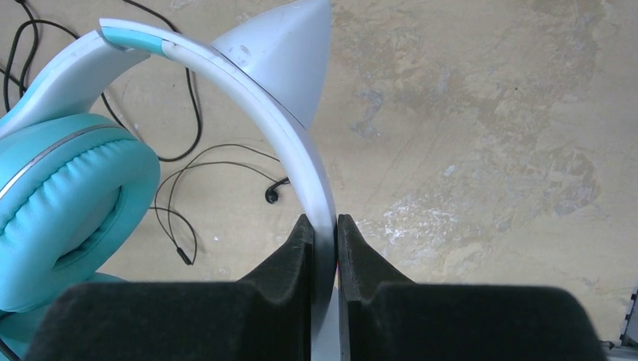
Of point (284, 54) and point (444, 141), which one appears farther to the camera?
point (444, 141)

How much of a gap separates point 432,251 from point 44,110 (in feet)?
1.28

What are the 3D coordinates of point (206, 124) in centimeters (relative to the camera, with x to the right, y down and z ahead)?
(-13.2, -6.6, 40.6)

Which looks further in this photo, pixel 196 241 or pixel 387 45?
pixel 196 241

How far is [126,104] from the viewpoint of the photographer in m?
0.41

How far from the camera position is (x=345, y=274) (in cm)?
8.3

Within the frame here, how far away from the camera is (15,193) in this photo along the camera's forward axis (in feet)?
0.39

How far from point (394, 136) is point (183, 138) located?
0.25 metres

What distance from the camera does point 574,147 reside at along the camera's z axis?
0.38 metres

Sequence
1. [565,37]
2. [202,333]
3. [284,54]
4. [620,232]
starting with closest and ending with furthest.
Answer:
1. [202,333]
2. [284,54]
3. [565,37]
4. [620,232]

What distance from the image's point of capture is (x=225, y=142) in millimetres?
408

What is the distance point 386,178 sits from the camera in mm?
402

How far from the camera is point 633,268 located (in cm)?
40.1

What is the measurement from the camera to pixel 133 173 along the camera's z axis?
150mm

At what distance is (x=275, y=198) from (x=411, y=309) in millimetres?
383

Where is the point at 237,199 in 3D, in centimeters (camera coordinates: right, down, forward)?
(-9.9, 2.3, 42.1)

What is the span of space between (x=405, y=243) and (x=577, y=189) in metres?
0.21
